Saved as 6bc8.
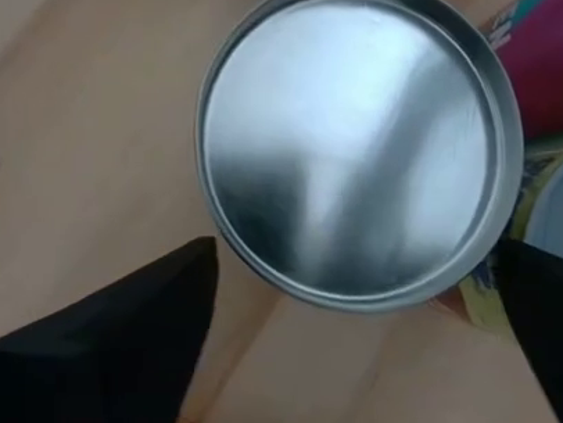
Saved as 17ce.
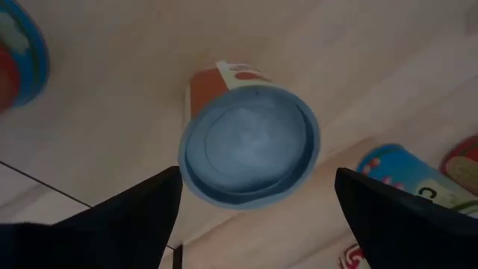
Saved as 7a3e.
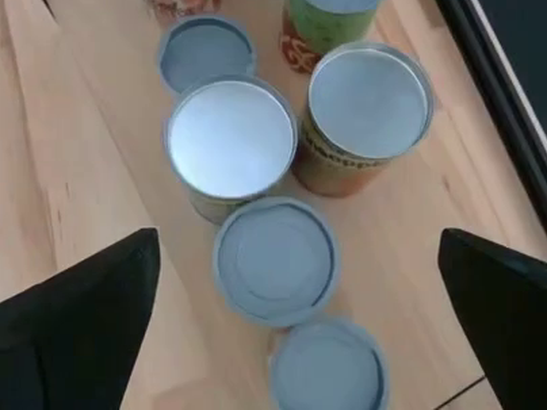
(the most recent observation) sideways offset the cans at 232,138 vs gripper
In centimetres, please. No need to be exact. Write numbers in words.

three centimetres left

